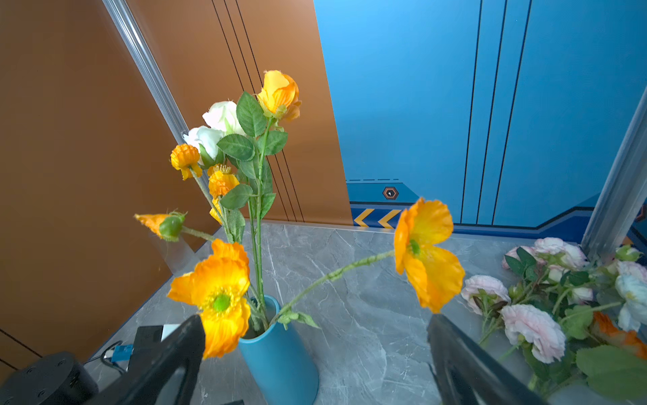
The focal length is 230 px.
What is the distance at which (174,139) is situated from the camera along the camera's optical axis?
0.866 metres

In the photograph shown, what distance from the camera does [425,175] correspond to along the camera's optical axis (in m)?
0.623

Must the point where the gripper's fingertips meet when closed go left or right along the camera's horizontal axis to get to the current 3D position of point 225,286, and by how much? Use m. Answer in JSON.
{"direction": "left", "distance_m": 0.059}

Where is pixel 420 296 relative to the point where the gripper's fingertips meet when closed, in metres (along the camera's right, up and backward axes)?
(0.064, -0.007, -0.043)

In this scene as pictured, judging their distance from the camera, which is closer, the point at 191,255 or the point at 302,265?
the point at 302,265

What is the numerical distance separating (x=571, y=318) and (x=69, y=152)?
1.151 metres

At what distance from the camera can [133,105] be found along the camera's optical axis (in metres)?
0.746

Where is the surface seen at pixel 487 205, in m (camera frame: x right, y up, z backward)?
(0.454, -0.023, -0.599)

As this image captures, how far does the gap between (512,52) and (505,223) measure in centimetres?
39.2

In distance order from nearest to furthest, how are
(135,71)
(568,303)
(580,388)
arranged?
(580,388)
(568,303)
(135,71)

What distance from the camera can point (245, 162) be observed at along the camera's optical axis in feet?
1.063

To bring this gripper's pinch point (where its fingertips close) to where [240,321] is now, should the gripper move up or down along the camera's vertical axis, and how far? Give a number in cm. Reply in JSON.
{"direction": "down", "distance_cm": 2.3}

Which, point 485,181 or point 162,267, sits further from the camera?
point 162,267

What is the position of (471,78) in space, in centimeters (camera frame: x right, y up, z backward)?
(32.9, 23.1, -47.8)

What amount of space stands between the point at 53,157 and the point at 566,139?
120.7 centimetres

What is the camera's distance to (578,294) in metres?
0.415

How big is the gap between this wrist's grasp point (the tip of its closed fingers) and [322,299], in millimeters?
522

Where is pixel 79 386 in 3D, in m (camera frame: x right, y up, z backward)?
(-0.254, -0.192, -0.244)

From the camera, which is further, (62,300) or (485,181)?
(62,300)

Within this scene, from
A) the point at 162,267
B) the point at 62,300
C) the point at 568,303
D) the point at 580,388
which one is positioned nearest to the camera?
the point at 580,388

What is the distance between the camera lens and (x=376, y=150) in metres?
0.638

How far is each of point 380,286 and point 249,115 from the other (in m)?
0.477

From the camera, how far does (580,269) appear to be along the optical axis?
1.380 ft

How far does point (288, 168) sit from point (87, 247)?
2.042ft

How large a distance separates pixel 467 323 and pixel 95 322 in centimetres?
98.3

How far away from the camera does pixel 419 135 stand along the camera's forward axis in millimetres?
575

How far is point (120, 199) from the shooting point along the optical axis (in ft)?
2.365
